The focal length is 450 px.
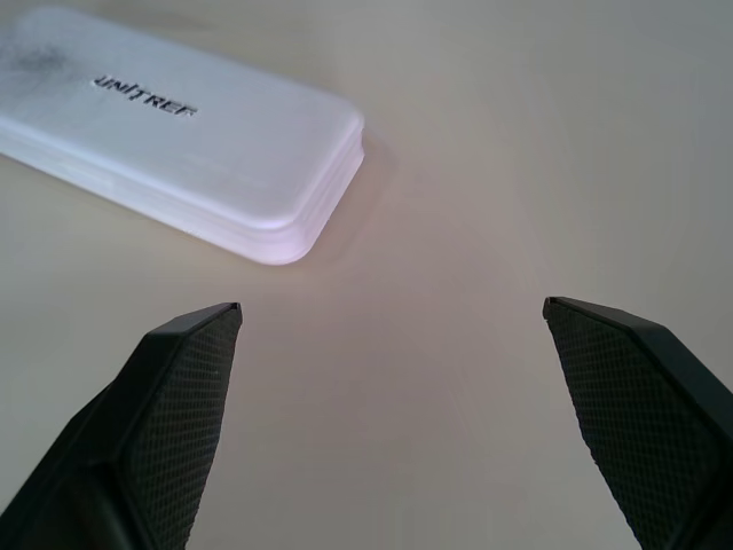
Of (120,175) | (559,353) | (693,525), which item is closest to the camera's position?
(693,525)

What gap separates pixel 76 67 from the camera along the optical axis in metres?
0.203

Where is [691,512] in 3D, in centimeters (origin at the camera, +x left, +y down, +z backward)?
(-4.5, 3.2, -6.0)

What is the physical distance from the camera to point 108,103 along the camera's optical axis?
0.193 m

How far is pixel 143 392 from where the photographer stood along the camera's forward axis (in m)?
0.063

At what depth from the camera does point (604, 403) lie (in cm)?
7.9

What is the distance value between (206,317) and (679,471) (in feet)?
0.259

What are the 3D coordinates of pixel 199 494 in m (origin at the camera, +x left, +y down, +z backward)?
(0.027, 0.038, -0.077)

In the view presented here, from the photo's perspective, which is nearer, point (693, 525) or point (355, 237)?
point (693, 525)

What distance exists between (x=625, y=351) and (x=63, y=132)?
0.698ft

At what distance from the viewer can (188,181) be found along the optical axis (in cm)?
17.7

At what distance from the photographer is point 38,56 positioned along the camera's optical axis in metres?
0.206

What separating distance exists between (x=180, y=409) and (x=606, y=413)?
0.071m

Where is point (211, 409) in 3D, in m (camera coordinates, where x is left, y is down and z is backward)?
(0.027, 0.025, -0.083)

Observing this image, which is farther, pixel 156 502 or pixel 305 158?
pixel 305 158

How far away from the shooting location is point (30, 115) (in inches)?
7.43

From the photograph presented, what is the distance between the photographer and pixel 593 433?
82 mm

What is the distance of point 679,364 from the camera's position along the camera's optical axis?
0.216 ft

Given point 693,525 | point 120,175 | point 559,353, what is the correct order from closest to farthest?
1. point 693,525
2. point 559,353
3. point 120,175

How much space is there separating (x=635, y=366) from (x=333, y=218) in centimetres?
15.8
